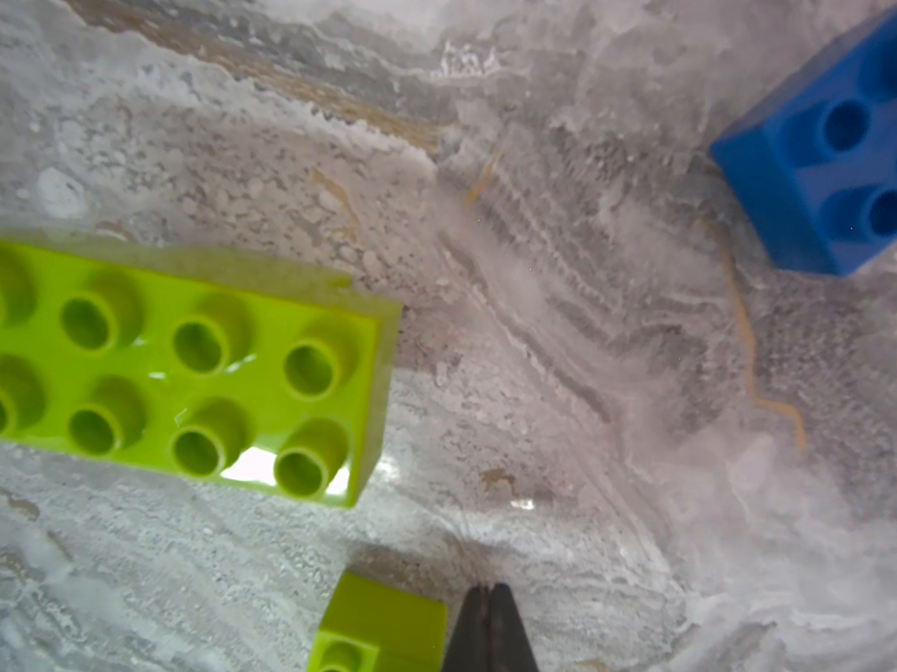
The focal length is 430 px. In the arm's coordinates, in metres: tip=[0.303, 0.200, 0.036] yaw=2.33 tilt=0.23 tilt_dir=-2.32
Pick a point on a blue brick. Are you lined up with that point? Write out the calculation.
Blue brick: pixel (877, 132)
Spot straight below the gripper: (486, 538)
Offset right in the image: about 0.066 m
Offset up in the image: about 0.092 m
Image right, in the arm's axes = (cos(yaw), sin(yaw)) = (cos(2.33), sin(2.33)) = (-0.688, 0.725)
Image up, in the arm's axes = (-sin(yaw), cos(yaw)) = (-0.725, -0.688)
Move = offset right * image right + offset up * image up = 0.066 * (-0.688, 0.725) + 0.092 * (-0.725, -0.688) = (-0.112, -0.015) m
Goal = tip + move = (0.303, 0.200) + (-0.112, -0.015) = (0.191, 0.185) m
Length of the move = sqrt((-0.112)^2 + (-0.015)^2) = 0.113 m
Lined up (within 0.02 m)? 0.113 >= 0.02, so no
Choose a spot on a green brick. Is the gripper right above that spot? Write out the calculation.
Green brick: pixel (209, 365)
Spot straight below the gripper: (486, 538)
Offset right in the image: about -0.042 m
Offset up in the image: about 0.056 m
Image right, in the arm's axes = (cos(yaw), sin(yaw)) = (cos(2.33), sin(2.33)) = (-0.688, 0.725)
Image up, in the arm's axes = (-sin(yaw), cos(yaw)) = (-0.725, -0.688)
Move = offset right * image right + offset up * image up = -0.042 * (-0.688, 0.725) + 0.056 * (-0.725, -0.688) = (-0.012, -0.069) m
Goal = tip + move = (0.303, 0.200) + (-0.012, -0.069) = (0.291, 0.131) m
Length of the move = sqrt((-0.012)^2 + (-0.069)^2) = 0.070 m
Lined up (within 0.02 m)? 0.070 >= 0.02, so no
